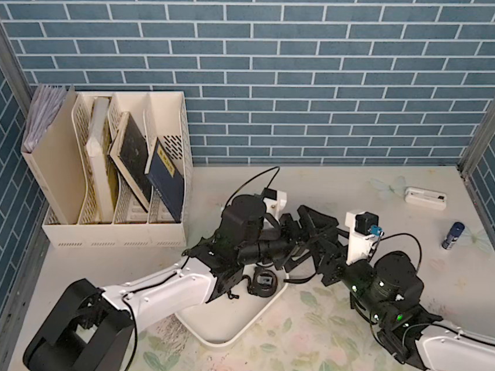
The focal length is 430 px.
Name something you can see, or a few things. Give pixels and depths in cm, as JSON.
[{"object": "black cover book", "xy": [128, 152], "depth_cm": 101.3}, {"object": "small blue bottle", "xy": [458, 228], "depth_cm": 99.2}, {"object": "white plastic file organizer", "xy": [136, 156], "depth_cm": 104.4}, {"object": "white rectangular box", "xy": [437, 200], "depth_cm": 113.9}, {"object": "white and yellow book", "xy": [98, 147], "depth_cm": 89.6}, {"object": "round black tape measure", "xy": [262, 282], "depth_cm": 95.8}]
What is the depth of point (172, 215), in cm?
107.9
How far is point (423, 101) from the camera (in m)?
1.11
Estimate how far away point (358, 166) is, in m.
1.27
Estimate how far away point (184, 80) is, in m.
1.05
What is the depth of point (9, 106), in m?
1.02
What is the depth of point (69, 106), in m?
0.95
